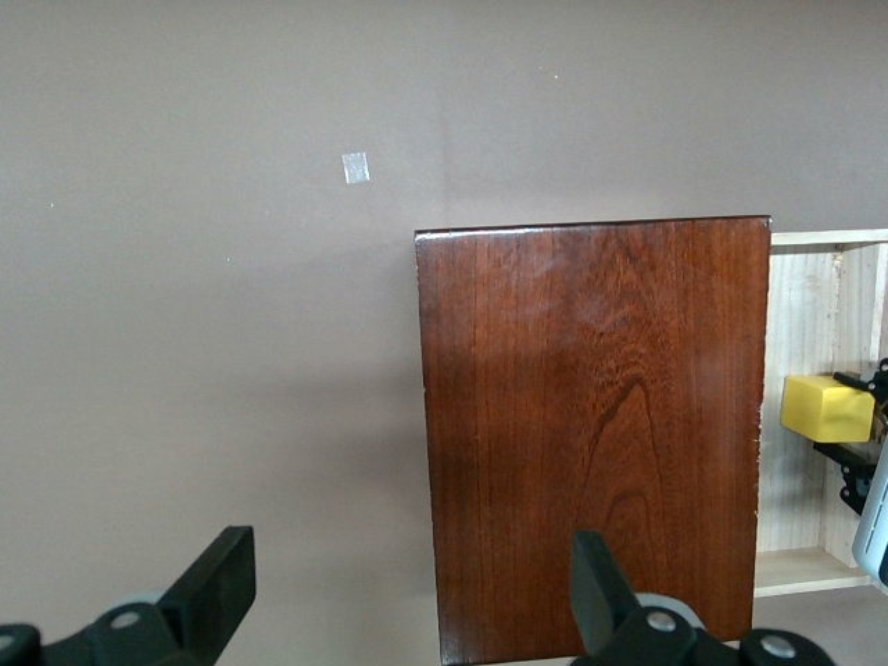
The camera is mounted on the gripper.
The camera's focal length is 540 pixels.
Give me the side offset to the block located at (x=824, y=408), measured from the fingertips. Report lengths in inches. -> 13.1 in right, more or less.
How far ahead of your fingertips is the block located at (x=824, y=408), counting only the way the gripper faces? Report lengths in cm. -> The block located at (x=824, y=408): 29.3 cm.
